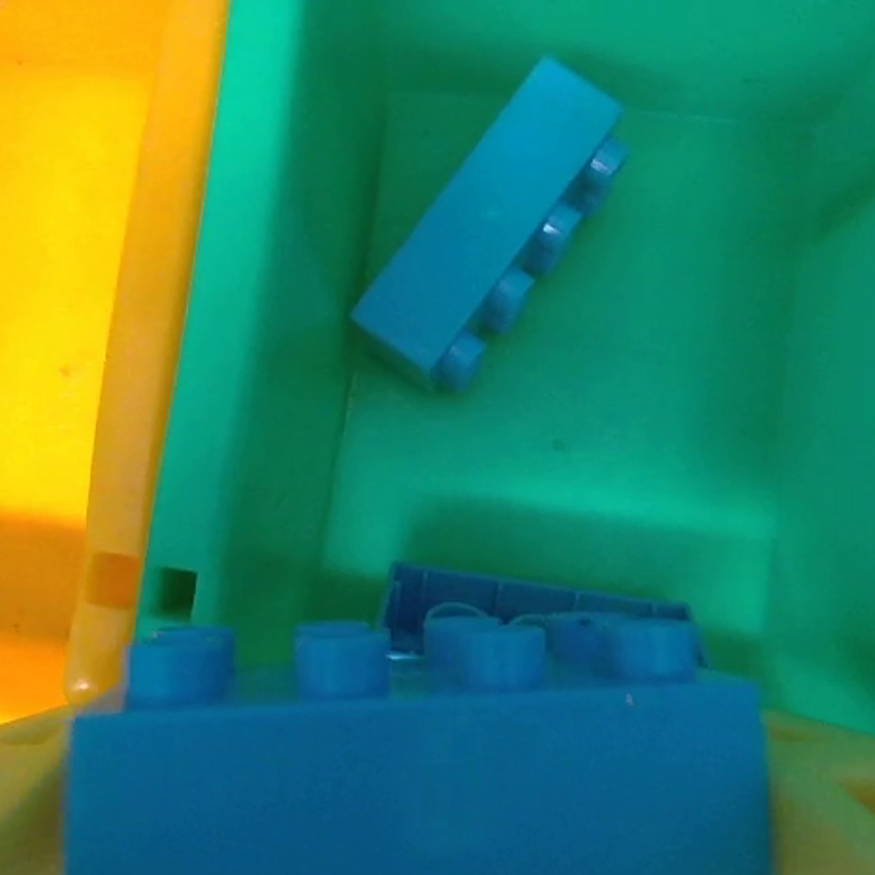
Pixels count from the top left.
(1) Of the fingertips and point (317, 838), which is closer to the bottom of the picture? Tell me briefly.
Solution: Point (317, 838) is nearer the bottom of the picture than the fingertips.
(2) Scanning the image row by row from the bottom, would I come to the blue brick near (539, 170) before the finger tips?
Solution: No.
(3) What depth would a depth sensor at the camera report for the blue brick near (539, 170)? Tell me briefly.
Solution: 5.5 in from the camera.
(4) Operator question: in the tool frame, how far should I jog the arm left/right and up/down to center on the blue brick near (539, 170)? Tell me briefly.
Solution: Shift 1.0 in to the right and 2.3 in up.
